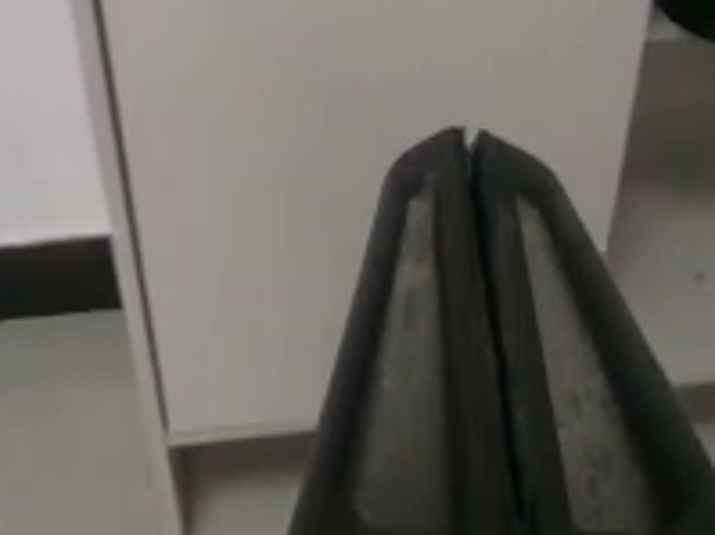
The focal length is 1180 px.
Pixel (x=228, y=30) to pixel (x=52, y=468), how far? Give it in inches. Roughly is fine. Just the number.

18

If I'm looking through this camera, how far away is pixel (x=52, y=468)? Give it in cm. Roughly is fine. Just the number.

84

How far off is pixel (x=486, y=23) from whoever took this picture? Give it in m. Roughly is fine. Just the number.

0.51

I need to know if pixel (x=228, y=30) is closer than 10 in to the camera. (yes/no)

No.

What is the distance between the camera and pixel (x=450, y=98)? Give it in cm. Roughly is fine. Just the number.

53

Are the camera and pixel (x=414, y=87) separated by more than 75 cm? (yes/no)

No.

